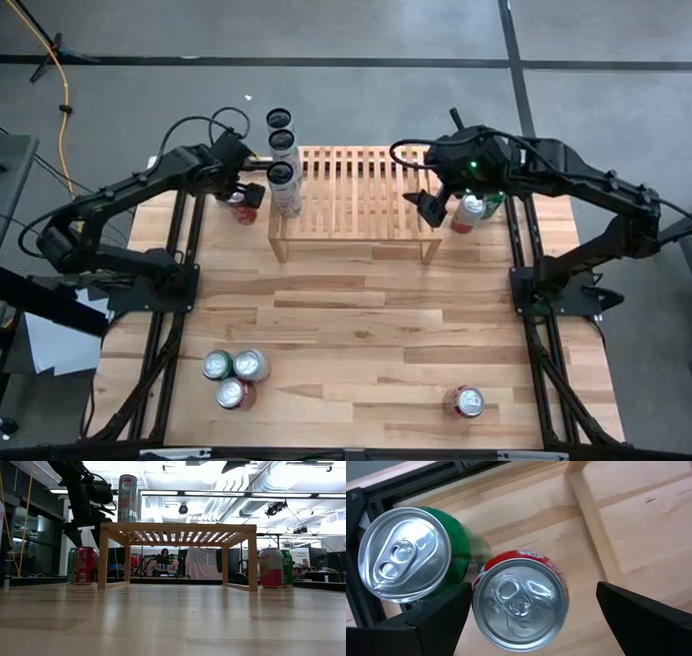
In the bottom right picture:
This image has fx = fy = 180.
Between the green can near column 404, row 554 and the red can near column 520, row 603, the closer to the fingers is the red can.
